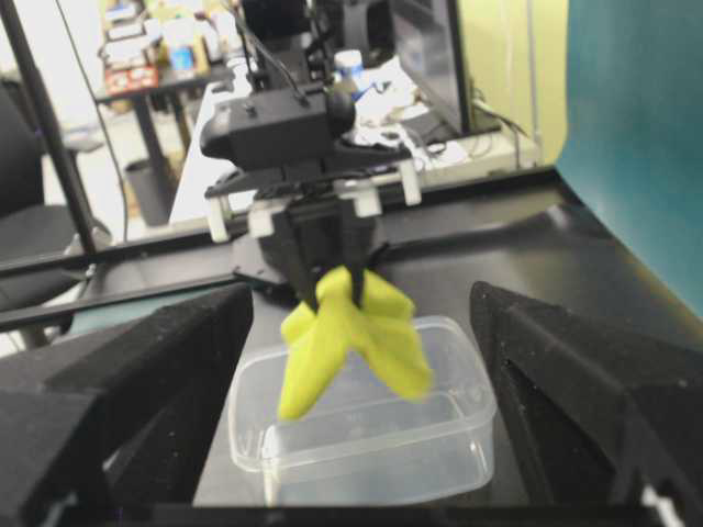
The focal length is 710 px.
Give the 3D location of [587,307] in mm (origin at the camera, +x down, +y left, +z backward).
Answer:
(33, -236, -701)

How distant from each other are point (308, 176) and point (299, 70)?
0.245 feet

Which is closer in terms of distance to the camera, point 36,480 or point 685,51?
point 36,480

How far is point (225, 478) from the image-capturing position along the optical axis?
1.842ft

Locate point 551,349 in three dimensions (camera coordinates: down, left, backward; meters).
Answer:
(0.012, -0.033, -0.116)

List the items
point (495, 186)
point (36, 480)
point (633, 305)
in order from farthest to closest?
point (495, 186)
point (633, 305)
point (36, 480)

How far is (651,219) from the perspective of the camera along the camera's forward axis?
690 millimetres

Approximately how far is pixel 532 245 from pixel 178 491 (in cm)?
71.1

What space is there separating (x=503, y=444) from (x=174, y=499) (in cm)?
45.6

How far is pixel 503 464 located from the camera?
52.6 cm

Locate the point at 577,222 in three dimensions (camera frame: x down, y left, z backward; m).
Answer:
(-0.059, -0.264, -0.819)

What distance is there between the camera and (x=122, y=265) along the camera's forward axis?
92.8 centimetres

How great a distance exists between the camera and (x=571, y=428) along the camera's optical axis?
12.3cm

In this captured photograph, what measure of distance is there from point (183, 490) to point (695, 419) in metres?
0.09

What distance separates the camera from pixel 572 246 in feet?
2.55

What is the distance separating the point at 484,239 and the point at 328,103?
42.1cm

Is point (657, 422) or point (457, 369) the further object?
point (457, 369)

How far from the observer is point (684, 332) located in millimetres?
650

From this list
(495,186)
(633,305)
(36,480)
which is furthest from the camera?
(495,186)

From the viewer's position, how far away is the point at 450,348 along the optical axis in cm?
58.6

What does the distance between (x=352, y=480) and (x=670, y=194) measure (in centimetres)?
39.2

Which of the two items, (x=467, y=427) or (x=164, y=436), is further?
(x=467, y=427)

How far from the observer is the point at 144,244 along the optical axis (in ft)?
3.10
